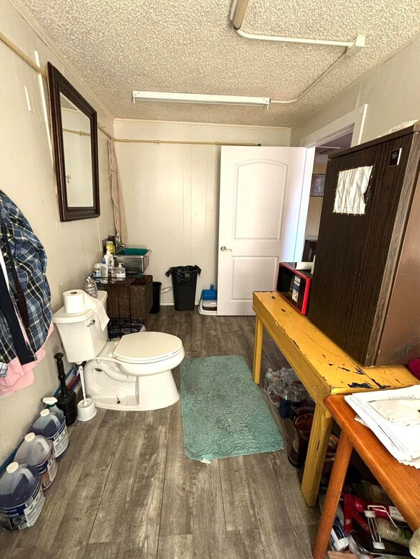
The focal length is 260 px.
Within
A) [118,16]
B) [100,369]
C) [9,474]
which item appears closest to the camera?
[9,474]

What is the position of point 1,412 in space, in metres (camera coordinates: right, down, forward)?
(-0.95, 0.61, 1.17)

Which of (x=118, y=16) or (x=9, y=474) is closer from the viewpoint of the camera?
(x=9, y=474)

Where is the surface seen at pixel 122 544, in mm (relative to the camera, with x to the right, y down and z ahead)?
(-365, 1104, 1061)

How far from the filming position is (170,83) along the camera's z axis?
2.15 meters

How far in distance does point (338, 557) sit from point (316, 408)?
555 mm

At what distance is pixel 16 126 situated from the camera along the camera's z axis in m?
1.32

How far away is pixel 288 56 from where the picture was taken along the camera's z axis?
1730mm

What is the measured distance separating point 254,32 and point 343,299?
1549mm

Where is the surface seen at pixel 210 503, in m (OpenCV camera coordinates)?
(0.00, 1.07, 1.23)

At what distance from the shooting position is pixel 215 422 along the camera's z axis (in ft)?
5.56

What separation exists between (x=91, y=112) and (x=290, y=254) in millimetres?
2482

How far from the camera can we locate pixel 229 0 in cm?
127

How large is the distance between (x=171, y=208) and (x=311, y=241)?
270 cm

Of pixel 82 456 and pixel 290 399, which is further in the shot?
pixel 290 399

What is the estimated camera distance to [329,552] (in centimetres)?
103

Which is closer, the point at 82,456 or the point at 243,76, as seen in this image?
the point at 82,456

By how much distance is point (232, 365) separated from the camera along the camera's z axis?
2307 mm

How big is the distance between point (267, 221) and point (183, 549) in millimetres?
2827

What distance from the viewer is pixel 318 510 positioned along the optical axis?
3.97 ft

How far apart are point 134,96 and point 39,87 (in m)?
0.81

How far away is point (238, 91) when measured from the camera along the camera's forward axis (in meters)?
2.28

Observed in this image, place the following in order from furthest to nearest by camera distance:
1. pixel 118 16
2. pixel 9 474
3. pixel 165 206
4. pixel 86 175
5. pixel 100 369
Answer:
pixel 165 206, pixel 86 175, pixel 100 369, pixel 118 16, pixel 9 474
